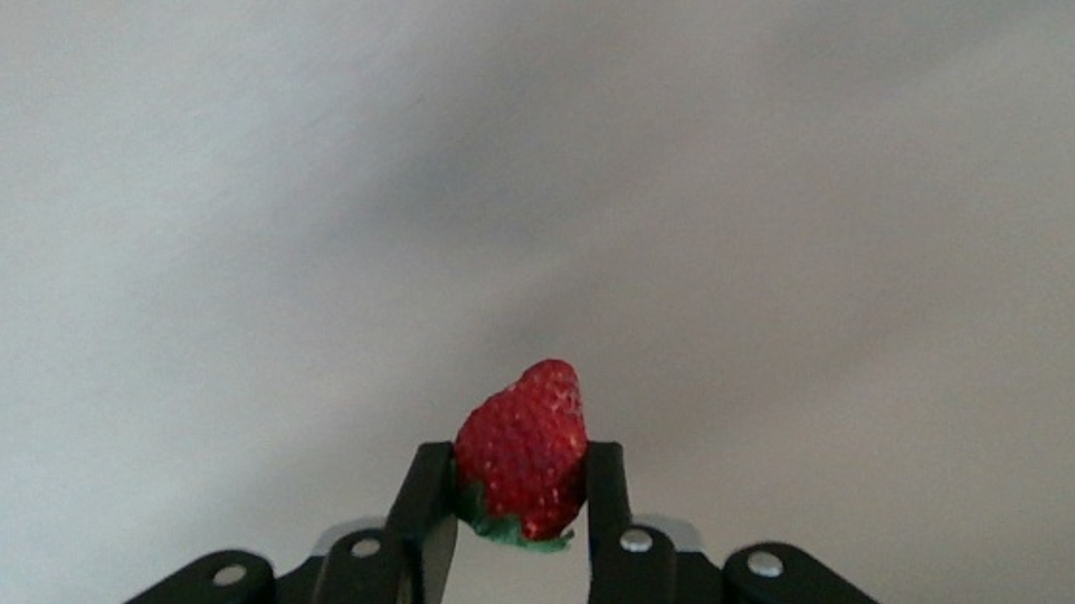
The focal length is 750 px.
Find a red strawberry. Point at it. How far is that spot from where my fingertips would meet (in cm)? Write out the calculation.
Where the fingertips would meet: at (519, 479), depth ≈ 16.4 cm
Red strawberry: at (522, 445), depth ≈ 15.0 cm
Forward = object depth − fingertip depth = 15.0 − 16.4 = -1.4 cm
Right of the fingertips ≈ 0.1 cm
Down from the fingertips ≈ -1.2 cm
Distance = √(forward² + right² + down²) = √((-1.4)² + 0.1² + (-1.2)²) = 1.8 cm
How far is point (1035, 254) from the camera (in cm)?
28.0
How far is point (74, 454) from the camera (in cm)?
38.4
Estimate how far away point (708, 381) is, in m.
0.326
